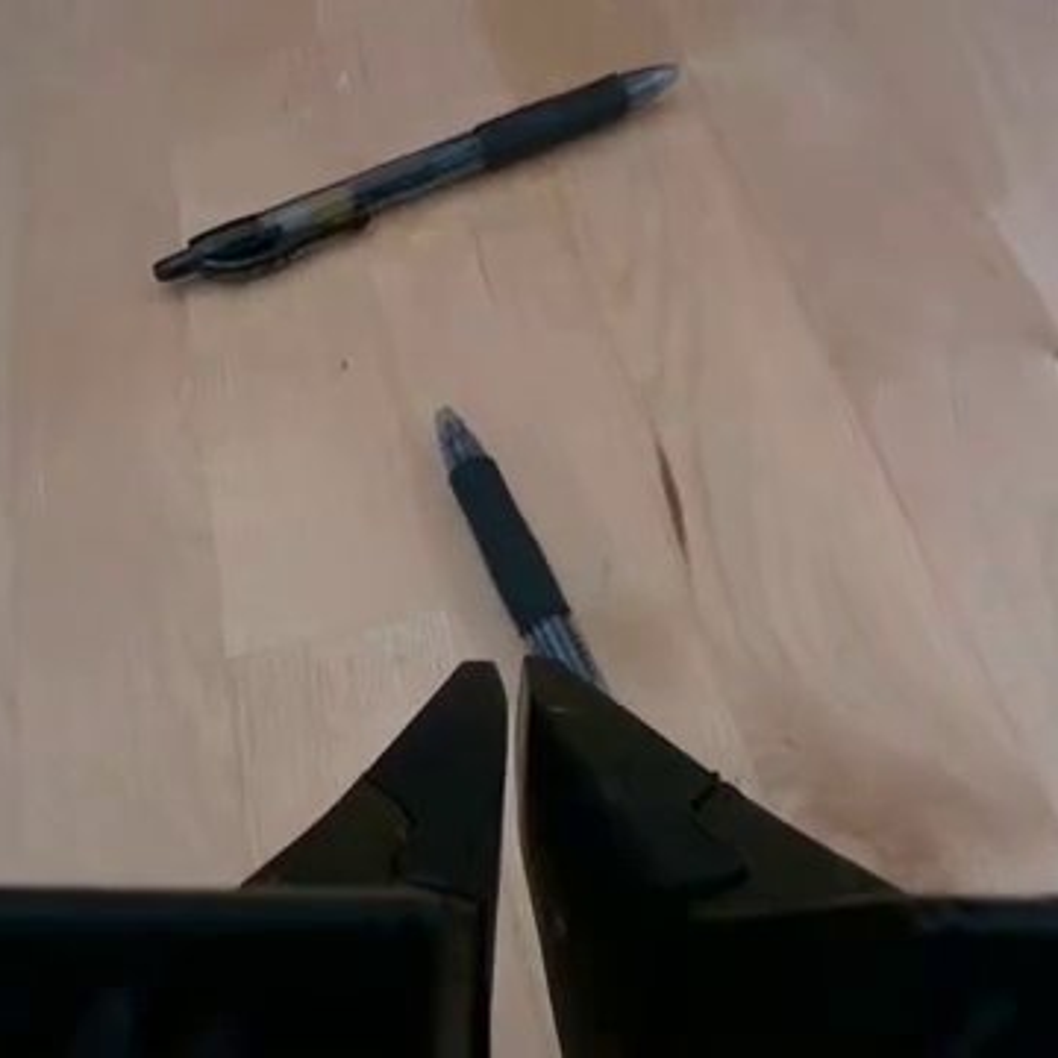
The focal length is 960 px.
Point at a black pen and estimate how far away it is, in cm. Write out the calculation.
Position in the image: (245, 248)
Opposite edges: (161, 281), (675, 80)
Apparent size = sqrt((675 - 161)^2 + (281 - 80)^2) = 552 px
Physical size: about 14.3 cm
Distance = focal length * physical size / apparent size = 960 * 14.3 / 552 = 24.9 cm
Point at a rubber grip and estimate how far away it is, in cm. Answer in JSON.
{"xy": [501, 530], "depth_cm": 19.5}
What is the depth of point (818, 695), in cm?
17.6
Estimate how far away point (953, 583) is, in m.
0.181
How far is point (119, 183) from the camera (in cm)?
26.5
